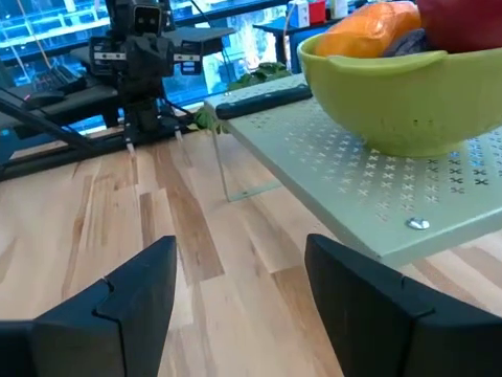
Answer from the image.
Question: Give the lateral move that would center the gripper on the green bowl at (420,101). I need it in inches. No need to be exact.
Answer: 3 inches to the right

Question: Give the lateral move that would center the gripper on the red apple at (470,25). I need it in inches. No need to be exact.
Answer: 4 inches to the right

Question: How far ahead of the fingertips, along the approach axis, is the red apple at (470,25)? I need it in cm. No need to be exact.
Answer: 8 centimetres

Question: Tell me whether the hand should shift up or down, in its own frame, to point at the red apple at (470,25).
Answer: up

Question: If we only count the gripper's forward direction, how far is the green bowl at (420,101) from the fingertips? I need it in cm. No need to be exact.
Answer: 7 centimetres

